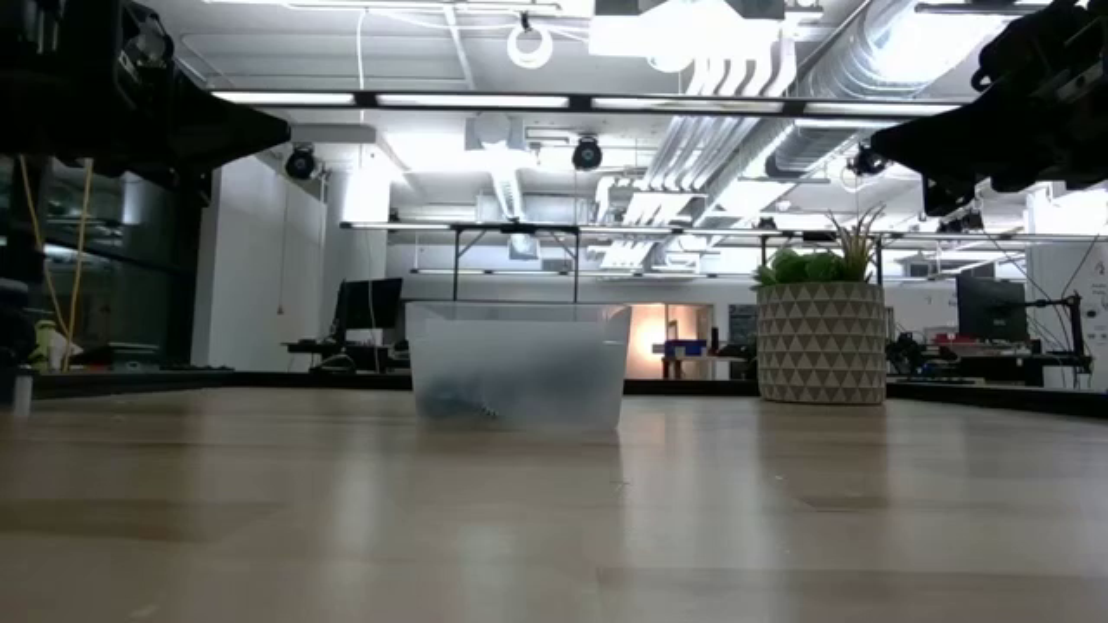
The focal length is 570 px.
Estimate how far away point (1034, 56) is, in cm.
37.1
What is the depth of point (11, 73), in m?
0.358
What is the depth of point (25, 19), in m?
0.375
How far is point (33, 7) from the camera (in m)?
0.382
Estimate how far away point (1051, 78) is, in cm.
35.7
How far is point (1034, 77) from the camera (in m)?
0.376
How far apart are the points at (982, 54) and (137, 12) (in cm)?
59.6
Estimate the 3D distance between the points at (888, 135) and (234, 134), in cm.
45.7
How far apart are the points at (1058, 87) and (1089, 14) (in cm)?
5.6
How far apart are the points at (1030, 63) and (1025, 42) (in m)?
0.014
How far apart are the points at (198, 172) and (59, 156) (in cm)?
8.1
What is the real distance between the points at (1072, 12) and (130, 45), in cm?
61.0
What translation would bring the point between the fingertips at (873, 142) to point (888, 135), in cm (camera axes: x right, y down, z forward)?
0.7, -0.3, -0.7
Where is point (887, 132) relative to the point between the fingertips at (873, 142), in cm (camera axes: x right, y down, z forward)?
0.6, -0.5, -0.6
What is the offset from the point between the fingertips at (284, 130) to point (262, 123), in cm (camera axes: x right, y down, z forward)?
-1.1, -0.1, -1.2
